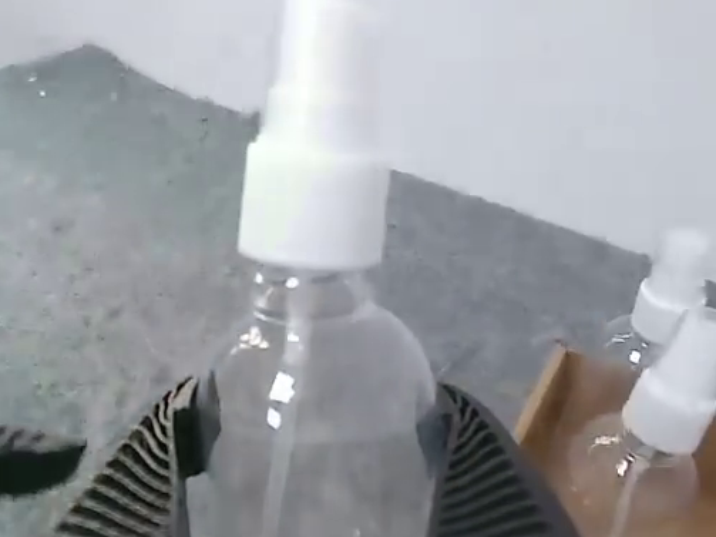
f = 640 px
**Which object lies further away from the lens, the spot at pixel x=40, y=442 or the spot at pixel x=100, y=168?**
the spot at pixel x=100, y=168

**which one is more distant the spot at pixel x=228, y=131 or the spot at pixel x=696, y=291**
the spot at pixel x=228, y=131

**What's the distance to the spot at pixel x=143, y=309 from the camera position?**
around 383 mm

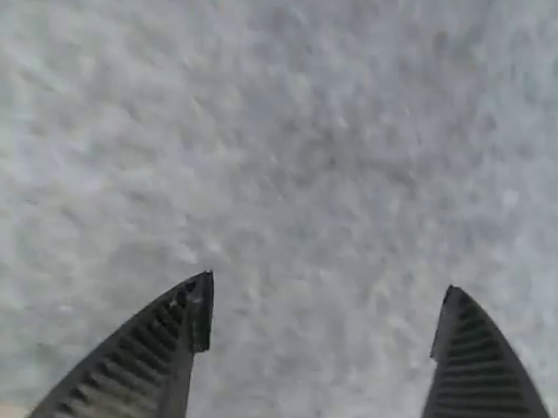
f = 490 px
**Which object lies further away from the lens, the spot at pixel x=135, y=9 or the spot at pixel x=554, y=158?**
the spot at pixel x=554, y=158

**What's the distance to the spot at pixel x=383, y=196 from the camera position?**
around 207 mm

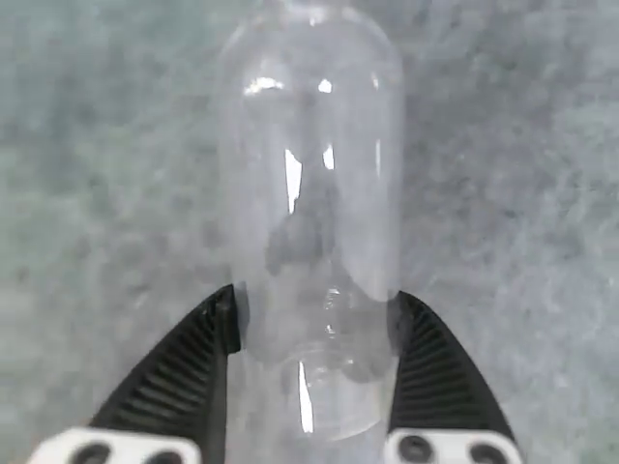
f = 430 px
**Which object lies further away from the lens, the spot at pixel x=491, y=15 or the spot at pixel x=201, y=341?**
the spot at pixel x=491, y=15

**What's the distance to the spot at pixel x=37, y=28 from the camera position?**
around 131 mm

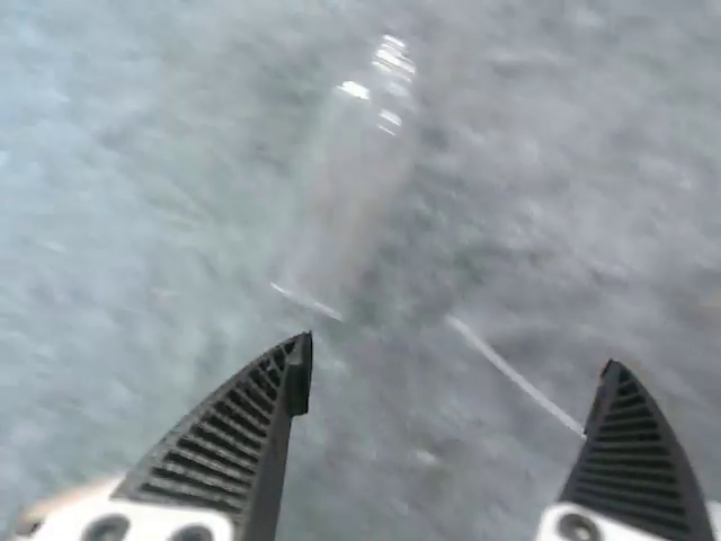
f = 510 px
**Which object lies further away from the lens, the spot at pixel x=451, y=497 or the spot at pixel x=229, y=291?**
the spot at pixel x=229, y=291

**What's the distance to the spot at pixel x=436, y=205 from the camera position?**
around 226 mm

